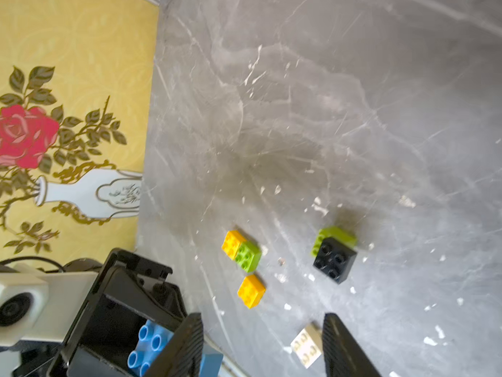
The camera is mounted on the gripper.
Q: If the yellow brick @ [233, 237] were removed, would the number of items to the left of the gripper, from the camera's view, go down? Format: JSON
A: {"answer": "yes"}
Q: Suppose a hand presses on the camera-view right side of the yellow brick @ [233, 237] and shoves it sideways; will the yellow brick @ [233, 237] go away from the gripper or toward the gripper? Format: JSON
A: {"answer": "away from the gripper"}
